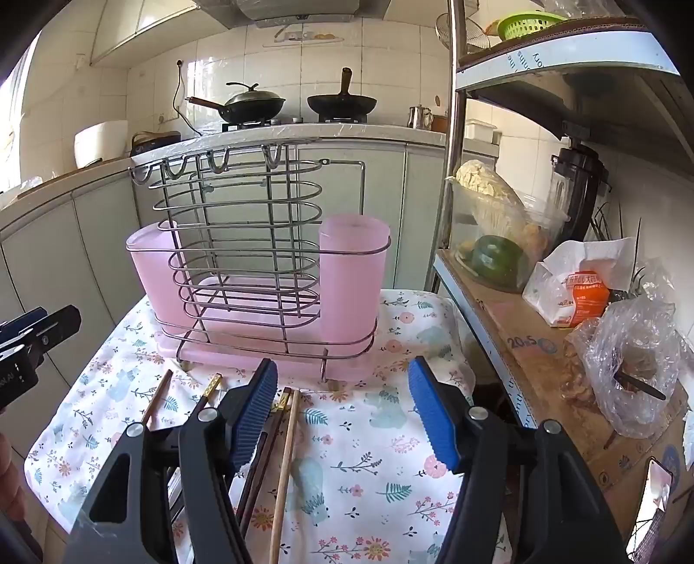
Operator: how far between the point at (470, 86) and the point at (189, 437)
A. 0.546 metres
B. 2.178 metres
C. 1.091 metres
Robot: A
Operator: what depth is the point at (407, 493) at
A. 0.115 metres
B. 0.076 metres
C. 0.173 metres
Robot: C
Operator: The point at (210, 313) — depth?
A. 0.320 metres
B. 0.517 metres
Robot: A
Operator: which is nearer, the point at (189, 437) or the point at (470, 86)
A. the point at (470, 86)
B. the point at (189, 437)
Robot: B
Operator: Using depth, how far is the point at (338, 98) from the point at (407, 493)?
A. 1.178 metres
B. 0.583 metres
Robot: A
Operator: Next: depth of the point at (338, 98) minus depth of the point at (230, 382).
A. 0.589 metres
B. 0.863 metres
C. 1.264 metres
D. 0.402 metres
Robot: A
